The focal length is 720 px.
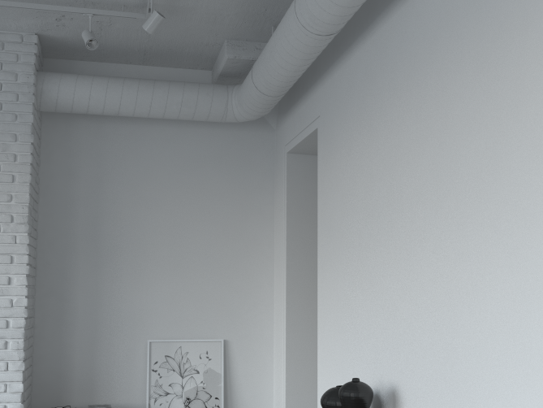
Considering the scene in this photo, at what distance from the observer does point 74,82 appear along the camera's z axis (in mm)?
5655

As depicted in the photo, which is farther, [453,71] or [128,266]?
[128,266]

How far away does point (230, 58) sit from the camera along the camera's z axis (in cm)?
564

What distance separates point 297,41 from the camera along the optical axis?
13.8 feet

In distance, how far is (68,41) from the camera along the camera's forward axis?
5.71 metres

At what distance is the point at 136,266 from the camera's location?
19.8 ft

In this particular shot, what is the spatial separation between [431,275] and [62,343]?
368 centimetres

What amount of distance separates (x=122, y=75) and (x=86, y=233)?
1.39 metres

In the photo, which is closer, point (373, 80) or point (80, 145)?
point (373, 80)

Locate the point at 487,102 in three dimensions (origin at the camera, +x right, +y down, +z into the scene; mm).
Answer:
(828, -390, 2766)

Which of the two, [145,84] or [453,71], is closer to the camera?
[453,71]

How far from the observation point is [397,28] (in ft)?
12.1

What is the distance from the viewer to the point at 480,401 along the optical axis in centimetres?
271

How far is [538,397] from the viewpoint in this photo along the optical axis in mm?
2349

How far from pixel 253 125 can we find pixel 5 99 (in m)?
2.08

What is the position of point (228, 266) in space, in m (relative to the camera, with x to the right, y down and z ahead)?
(-0.37, 0.54, 6.22)

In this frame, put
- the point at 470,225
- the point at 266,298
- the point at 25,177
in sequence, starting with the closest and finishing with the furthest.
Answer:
1. the point at 470,225
2. the point at 25,177
3. the point at 266,298

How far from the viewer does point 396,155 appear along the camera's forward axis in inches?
143

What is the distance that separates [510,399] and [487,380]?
17 cm

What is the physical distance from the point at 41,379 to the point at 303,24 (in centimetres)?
361

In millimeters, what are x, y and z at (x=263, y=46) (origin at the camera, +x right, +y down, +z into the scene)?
(-63, -1228, 5685)

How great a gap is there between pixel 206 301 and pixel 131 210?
3.29 feet

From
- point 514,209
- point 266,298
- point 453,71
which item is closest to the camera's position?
point 514,209
